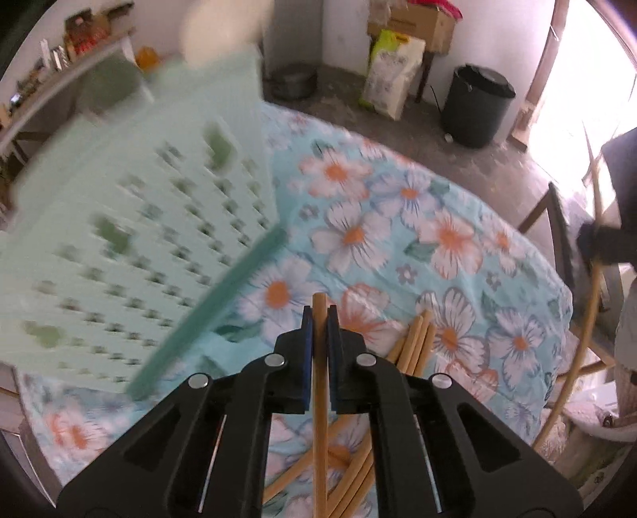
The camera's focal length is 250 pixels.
| true distance the point at (509, 303) to the point at (325, 191) | 0.197 m. |
| the point at (369, 267) distance from viewpoint | 0.179 m. |
| the point at (345, 160) observed depth | 0.235 m. |
| the point at (509, 303) camera range | 0.164 m. |
| closer to viewer the point at (461, 130) vs the point at (325, 191) | The point at (325, 191). |
| which farther the point at (363, 63) vs the point at (267, 407) | The point at (363, 63). |
